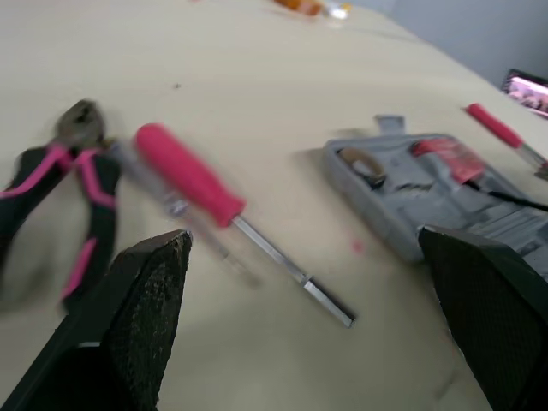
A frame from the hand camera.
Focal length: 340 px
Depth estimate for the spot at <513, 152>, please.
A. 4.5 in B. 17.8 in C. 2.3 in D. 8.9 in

B.

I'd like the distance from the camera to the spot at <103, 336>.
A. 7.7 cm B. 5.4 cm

B.

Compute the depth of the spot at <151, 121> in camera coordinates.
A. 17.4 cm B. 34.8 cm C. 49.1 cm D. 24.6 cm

D.

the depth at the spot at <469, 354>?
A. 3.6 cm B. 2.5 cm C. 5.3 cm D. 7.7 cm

D.

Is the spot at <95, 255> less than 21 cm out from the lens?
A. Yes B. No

A.

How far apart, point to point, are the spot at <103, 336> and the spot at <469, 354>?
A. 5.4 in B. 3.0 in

B.

